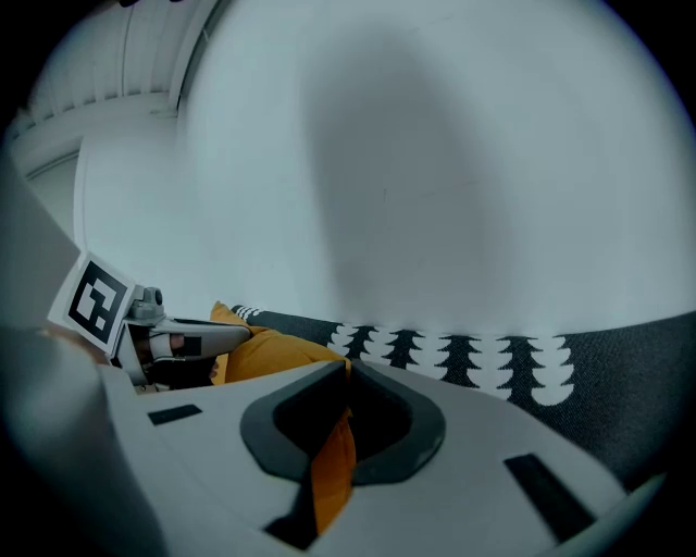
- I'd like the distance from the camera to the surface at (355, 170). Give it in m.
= 0.180
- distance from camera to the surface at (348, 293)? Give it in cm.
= 25.8
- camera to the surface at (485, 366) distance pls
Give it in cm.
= 12.6
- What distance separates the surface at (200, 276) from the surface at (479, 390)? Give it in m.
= 1.542
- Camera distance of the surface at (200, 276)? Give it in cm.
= 100.1
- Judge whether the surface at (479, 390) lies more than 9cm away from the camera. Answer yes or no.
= yes
